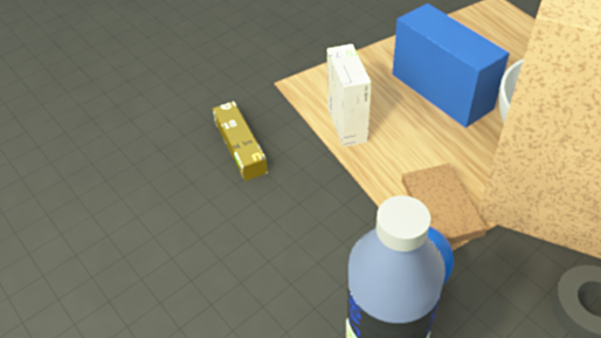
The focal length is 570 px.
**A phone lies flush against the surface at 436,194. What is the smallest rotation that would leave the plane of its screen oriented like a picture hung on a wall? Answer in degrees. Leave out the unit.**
90

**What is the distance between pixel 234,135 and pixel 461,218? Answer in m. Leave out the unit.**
0.24

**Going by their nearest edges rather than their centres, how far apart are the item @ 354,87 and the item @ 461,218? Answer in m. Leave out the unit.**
0.06

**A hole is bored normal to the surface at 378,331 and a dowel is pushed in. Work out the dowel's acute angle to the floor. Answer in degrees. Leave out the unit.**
0

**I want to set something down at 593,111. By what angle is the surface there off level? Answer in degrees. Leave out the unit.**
90

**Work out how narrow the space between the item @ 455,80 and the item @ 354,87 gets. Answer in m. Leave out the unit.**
0.07

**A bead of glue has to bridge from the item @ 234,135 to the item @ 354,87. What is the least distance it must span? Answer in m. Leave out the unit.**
0.08

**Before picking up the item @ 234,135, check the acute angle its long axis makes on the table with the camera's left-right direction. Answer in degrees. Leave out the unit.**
66

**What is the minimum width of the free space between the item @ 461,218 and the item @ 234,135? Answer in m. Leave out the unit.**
0.13

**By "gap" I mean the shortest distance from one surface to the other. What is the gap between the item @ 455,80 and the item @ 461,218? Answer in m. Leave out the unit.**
0.07

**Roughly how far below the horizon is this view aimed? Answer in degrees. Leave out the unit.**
49

